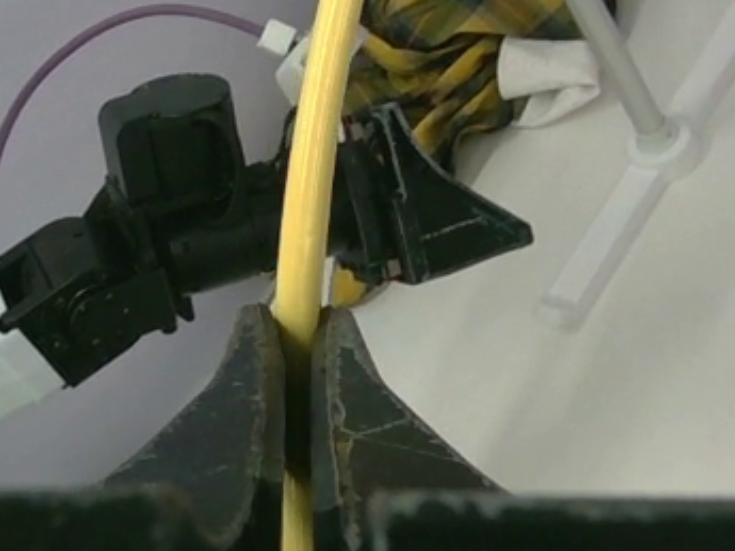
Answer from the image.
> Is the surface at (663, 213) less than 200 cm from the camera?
yes
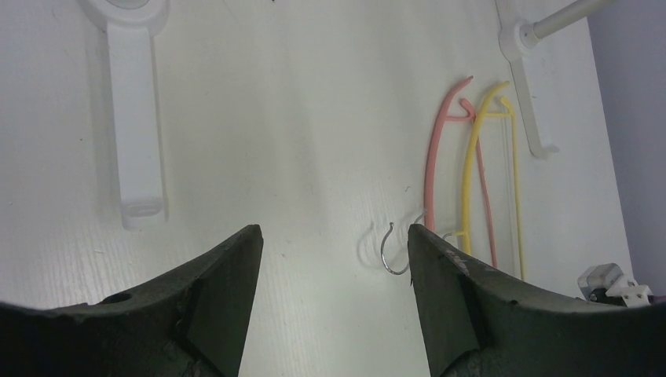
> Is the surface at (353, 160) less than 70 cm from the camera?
yes
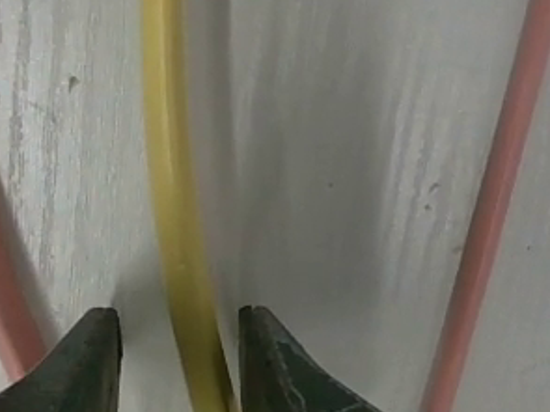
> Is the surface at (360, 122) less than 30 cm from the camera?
yes
